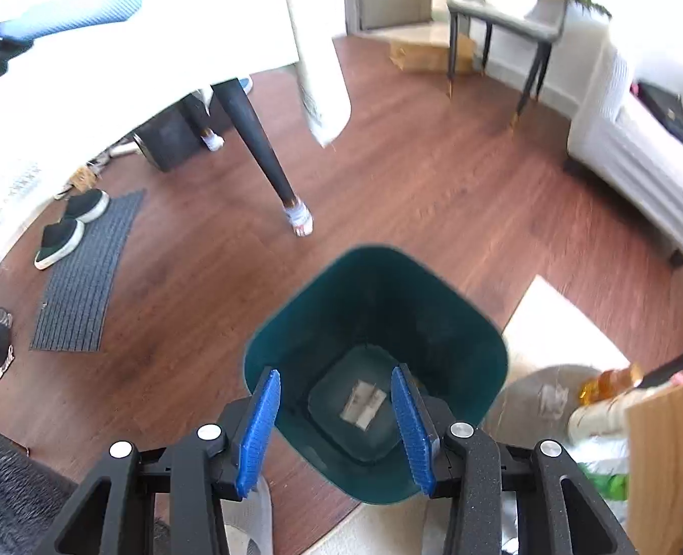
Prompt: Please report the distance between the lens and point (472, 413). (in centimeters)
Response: approximately 27.5cm

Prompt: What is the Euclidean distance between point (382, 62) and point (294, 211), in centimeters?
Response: approximately 118.2cm

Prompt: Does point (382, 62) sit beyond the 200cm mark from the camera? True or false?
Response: false

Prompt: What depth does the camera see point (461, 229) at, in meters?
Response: approximately 0.708m

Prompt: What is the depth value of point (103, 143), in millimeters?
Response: approximately 235mm

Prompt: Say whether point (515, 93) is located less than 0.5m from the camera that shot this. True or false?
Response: false

